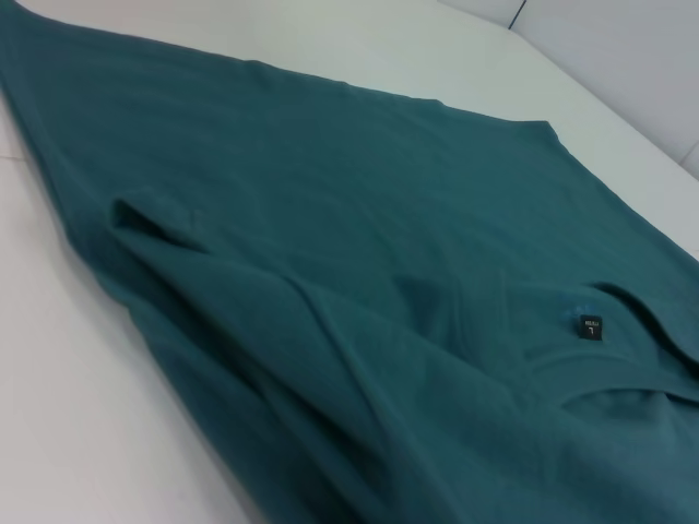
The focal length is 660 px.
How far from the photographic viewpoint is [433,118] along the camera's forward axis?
23.07 inches

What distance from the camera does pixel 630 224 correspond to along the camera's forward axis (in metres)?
0.577

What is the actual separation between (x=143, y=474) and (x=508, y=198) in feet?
1.246

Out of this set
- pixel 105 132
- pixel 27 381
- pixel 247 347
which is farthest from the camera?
pixel 105 132

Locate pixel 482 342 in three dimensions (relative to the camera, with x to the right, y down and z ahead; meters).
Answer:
(0.071, 0.039, 0.341)

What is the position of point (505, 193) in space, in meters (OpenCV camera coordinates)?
(0.126, -0.057, 0.518)

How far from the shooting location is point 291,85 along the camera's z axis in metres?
0.502

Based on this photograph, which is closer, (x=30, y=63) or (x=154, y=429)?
(x=154, y=429)

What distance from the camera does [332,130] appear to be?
47.0cm

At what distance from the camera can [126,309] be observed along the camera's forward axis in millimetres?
256

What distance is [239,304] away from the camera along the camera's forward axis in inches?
10.36

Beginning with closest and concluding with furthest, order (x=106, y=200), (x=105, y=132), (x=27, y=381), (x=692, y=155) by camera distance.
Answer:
(x=27, y=381) → (x=106, y=200) → (x=105, y=132) → (x=692, y=155)

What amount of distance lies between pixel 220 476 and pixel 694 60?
0.887m

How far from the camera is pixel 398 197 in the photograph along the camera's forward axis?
17.04 inches

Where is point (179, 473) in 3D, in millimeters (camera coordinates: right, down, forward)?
(-52, 66, 212)

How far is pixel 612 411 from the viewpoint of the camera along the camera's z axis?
346 mm

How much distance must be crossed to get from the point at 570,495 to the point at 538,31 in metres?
0.944

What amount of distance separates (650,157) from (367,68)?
0.421 metres

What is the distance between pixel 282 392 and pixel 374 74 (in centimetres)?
43.4

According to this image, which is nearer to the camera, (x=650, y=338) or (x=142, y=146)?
(x=142, y=146)

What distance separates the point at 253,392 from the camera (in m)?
0.246

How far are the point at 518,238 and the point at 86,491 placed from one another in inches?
13.17
